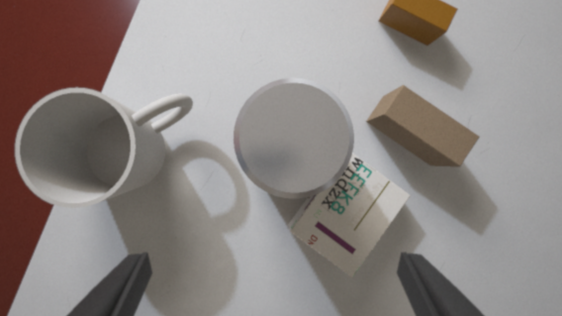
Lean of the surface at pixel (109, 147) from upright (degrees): 90°
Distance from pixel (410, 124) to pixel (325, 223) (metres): 0.107 m
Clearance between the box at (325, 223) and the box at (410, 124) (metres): 0.036 m
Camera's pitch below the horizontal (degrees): 88°
